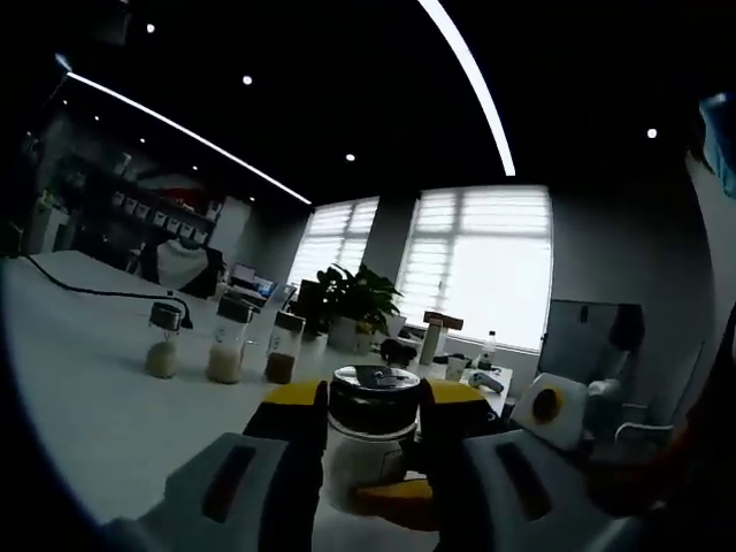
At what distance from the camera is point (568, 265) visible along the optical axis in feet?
5.646

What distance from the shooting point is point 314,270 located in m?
3.885

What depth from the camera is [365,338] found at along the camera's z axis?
95.3cm

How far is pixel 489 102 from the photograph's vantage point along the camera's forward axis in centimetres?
133.2

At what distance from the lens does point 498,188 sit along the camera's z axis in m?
2.441

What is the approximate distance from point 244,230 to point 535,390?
18.380 ft

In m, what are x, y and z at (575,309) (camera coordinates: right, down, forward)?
(1.586, 0.280, 1.423)

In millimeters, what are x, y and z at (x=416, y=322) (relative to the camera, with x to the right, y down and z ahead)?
(444, 520, 2573)

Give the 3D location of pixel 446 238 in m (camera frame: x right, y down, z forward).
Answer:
(0.815, -0.415, 2.686)

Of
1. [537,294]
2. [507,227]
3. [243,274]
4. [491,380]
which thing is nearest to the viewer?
[491,380]

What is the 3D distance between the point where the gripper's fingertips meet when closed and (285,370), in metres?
0.312

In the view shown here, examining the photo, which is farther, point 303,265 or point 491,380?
point 303,265

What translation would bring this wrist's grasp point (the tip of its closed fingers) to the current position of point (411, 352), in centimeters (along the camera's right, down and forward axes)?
(13.4, 24.0, 74.1)

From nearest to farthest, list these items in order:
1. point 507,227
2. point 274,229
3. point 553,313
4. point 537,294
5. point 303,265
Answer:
point 553,313 < point 537,294 < point 507,227 < point 303,265 < point 274,229

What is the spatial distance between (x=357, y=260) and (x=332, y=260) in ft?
1.679

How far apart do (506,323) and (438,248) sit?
45.26 inches

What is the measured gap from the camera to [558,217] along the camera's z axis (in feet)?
6.202

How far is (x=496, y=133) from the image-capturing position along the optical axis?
1.604 meters

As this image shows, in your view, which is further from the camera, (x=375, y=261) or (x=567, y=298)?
(x=375, y=261)

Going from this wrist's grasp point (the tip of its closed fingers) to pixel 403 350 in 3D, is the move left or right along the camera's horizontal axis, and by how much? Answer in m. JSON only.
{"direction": "right", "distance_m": 0.104}

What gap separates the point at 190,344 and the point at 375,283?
2.513ft

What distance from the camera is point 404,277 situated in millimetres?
2865

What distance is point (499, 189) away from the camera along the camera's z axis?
242.8cm

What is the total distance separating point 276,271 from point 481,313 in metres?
3.826

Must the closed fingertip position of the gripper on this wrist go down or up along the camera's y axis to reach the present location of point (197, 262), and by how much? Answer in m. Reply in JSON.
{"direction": "up", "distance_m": 0.110}

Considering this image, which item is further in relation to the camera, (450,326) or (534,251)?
(534,251)

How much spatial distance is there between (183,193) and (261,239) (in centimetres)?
217.9
